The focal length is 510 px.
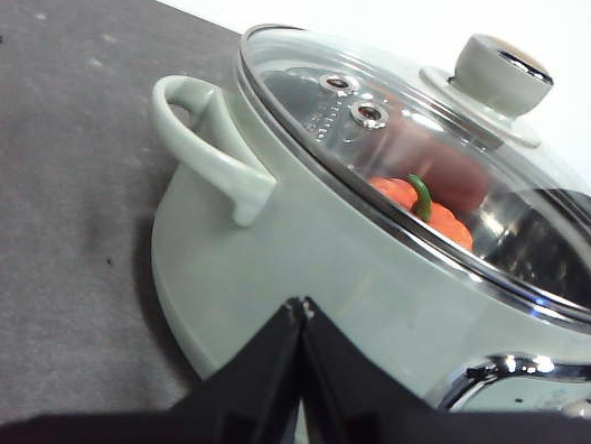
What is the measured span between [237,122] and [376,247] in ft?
0.260

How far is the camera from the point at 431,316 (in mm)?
175

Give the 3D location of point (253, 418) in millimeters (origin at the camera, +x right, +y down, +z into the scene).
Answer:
(-6, 28, 74)

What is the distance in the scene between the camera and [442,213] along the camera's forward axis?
295mm

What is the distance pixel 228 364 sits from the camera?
0.309 feet

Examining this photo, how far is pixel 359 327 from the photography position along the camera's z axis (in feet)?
0.604

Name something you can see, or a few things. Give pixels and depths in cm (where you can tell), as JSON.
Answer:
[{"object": "orange pumpkin", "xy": [431, 211], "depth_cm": 29.0}, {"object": "handle", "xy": [208, 142]}, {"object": "steamer", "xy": [292, 266], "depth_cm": 19.2}, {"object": "lid", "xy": [435, 190]}]

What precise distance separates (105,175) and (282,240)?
0.200 m

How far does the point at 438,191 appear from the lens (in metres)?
0.309

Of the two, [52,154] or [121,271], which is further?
[52,154]

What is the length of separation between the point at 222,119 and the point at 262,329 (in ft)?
0.409

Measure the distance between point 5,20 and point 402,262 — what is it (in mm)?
443

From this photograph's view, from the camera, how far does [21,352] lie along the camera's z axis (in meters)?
0.224

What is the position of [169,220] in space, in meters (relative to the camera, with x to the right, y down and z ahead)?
(-0.063, -0.001, 0.253)

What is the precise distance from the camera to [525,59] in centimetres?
23.4

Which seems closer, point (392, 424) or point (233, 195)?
point (392, 424)

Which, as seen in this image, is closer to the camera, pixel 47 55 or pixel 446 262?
pixel 446 262

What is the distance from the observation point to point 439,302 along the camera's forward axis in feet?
0.568
